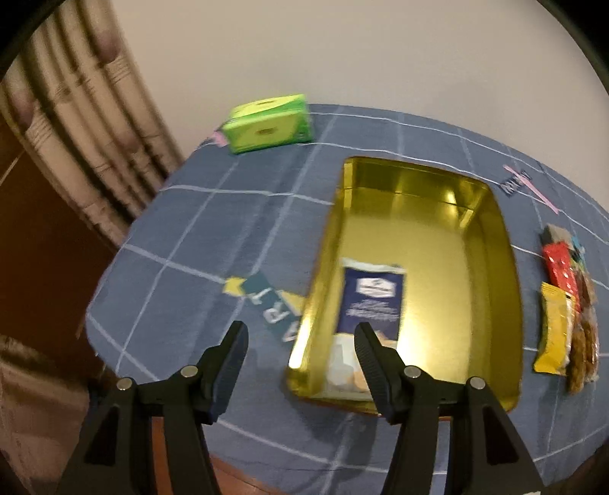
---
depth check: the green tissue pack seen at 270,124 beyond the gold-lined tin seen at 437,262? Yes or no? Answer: yes
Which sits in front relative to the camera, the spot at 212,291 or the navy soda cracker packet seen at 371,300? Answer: the navy soda cracker packet seen at 371,300
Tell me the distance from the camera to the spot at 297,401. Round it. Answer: 16 cm
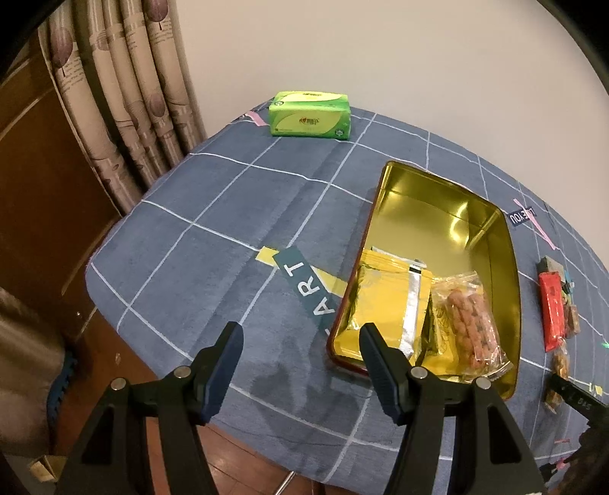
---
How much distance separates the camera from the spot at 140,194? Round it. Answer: 64 cm
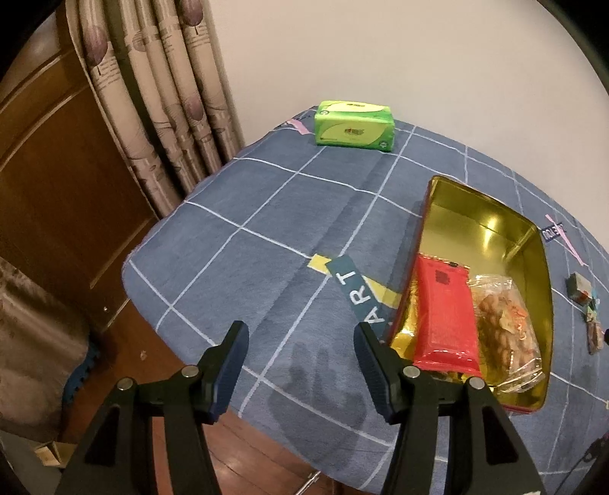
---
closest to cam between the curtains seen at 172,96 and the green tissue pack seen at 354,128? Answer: the green tissue pack
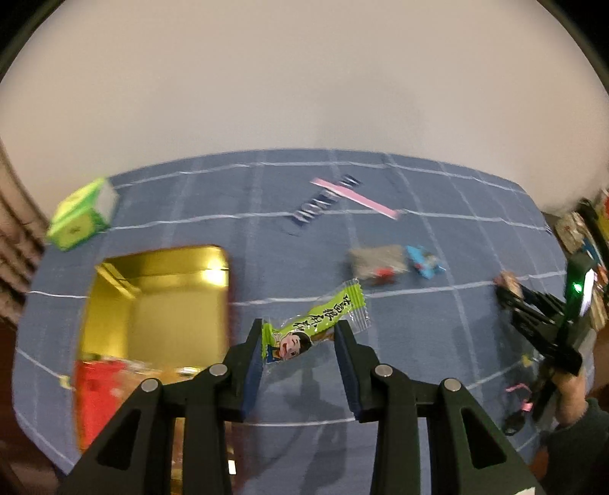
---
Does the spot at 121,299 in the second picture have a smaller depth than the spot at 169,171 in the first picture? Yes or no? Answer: yes
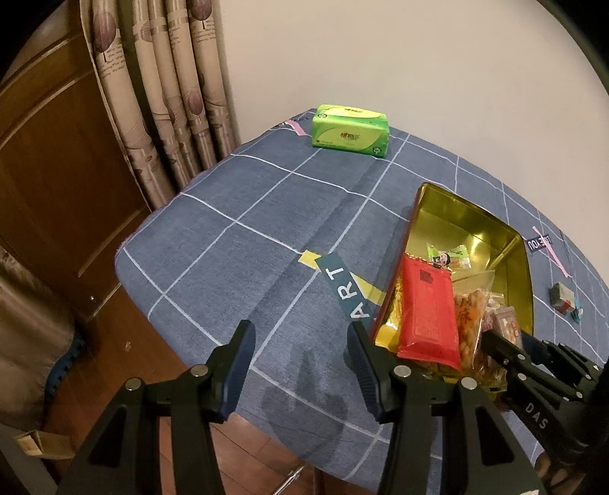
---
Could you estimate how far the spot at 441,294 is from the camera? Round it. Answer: 18 cm
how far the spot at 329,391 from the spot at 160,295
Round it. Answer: 20 cm
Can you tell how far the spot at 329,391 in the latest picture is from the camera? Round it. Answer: 17 cm
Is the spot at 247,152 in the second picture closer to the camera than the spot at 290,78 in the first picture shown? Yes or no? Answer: yes
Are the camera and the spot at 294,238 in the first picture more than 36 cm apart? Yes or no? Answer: no
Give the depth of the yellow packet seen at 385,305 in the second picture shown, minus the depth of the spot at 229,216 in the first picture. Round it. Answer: -11 cm
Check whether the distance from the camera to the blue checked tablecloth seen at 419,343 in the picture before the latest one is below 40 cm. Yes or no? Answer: yes
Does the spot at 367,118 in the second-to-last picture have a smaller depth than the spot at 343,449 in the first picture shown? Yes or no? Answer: no
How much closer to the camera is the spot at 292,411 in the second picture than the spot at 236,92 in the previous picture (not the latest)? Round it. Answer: 15 cm
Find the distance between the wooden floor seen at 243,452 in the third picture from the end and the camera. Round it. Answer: 53 cm
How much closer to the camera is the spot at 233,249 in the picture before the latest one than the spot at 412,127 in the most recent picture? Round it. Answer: 16 cm
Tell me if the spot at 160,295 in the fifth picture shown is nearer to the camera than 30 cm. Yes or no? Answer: yes
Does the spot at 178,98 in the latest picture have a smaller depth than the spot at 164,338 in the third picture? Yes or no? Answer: no
